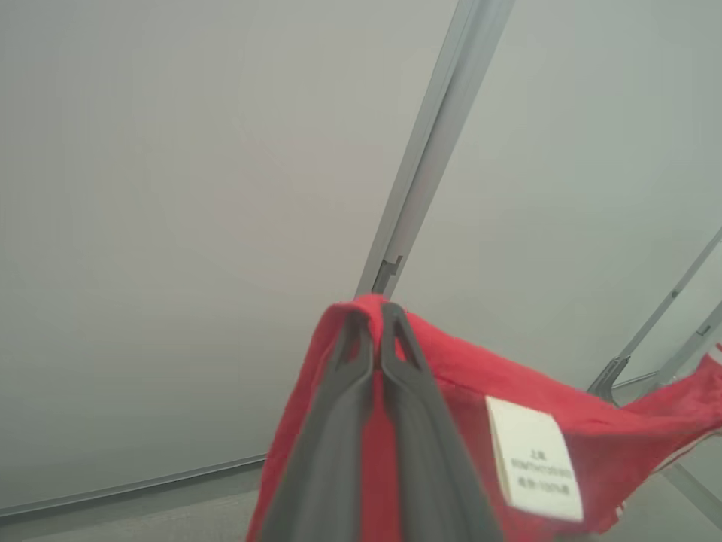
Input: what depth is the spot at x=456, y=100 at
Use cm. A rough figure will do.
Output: 43 cm
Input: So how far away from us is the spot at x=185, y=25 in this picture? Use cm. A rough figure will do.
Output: 29 cm
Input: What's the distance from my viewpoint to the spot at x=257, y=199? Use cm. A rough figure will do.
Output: 39 cm
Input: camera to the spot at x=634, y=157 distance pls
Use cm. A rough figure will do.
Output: 60 cm
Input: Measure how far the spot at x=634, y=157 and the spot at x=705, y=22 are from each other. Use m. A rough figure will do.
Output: 0.21 m
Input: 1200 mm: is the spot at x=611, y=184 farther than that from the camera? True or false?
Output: False
